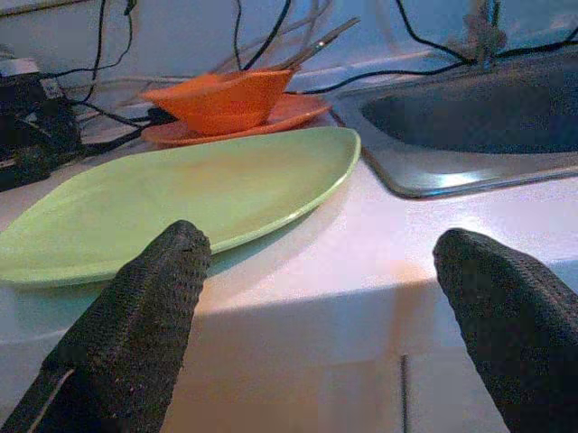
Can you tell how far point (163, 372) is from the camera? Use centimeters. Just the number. 7.1
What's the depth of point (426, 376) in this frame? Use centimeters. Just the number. 17.2
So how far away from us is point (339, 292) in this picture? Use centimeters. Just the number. 14.2
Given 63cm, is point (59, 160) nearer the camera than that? yes
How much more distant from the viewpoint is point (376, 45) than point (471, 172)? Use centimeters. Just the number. 37.5
